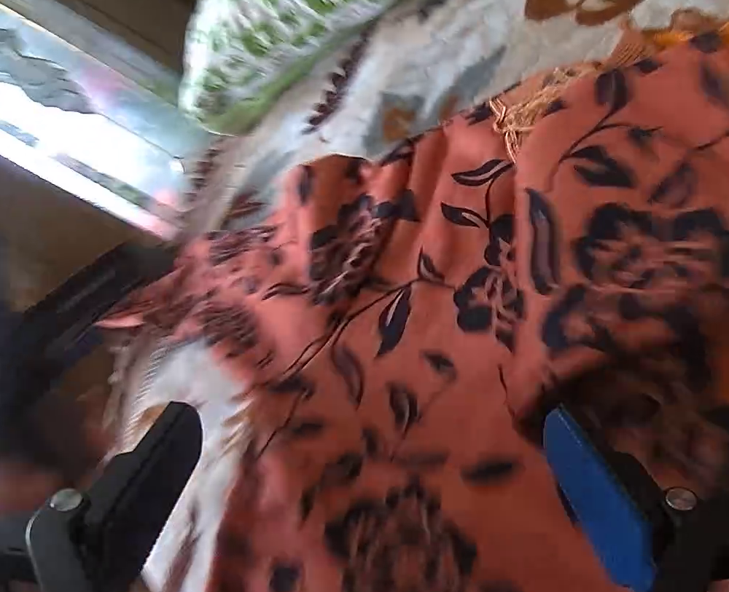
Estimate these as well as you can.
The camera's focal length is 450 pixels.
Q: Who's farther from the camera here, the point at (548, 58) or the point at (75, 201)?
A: The point at (75, 201).
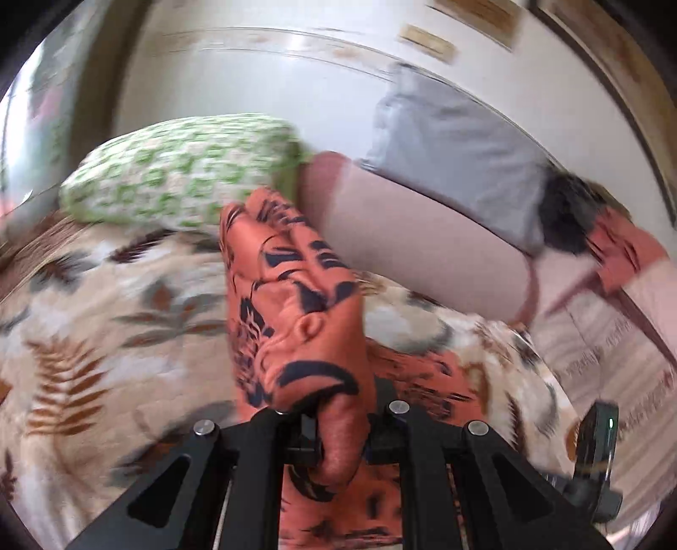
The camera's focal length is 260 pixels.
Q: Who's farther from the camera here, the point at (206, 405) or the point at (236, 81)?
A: The point at (236, 81).
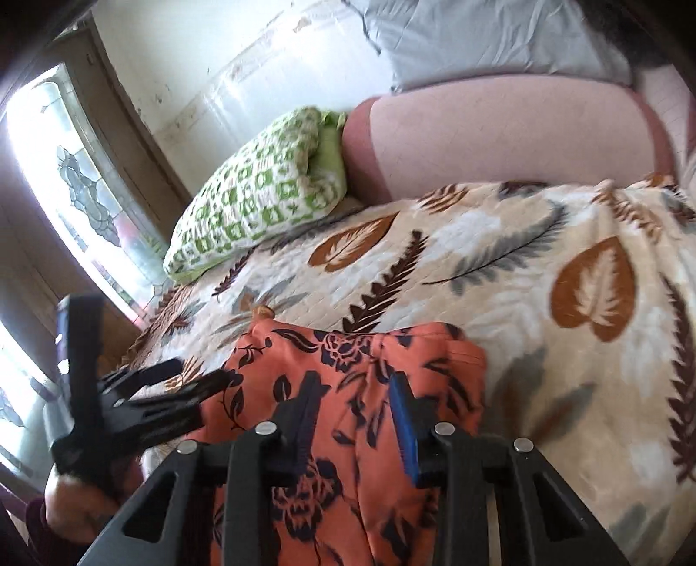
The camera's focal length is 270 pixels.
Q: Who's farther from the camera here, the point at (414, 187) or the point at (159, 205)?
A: The point at (159, 205).
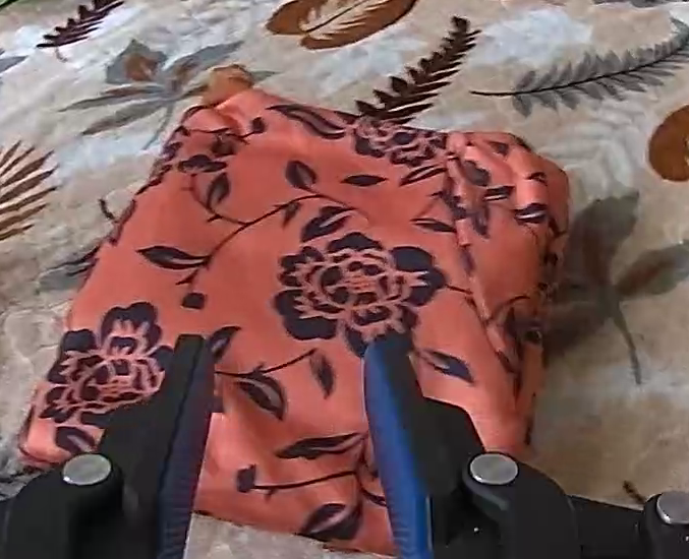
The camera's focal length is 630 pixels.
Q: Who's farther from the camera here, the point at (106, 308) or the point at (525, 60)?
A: The point at (525, 60).
